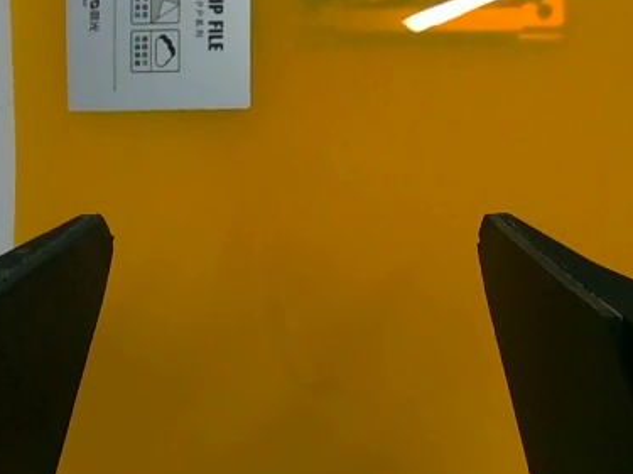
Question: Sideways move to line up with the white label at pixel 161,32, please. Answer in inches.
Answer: It comes to 2.0 in left.

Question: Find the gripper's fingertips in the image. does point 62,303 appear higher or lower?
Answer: Point 62,303 is lower in the image.

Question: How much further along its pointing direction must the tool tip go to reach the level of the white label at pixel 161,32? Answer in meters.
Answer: Around 0.107 m forward.

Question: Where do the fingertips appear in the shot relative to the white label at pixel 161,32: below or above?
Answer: In the shot, the fingertips are below the white label at pixel 161,32.

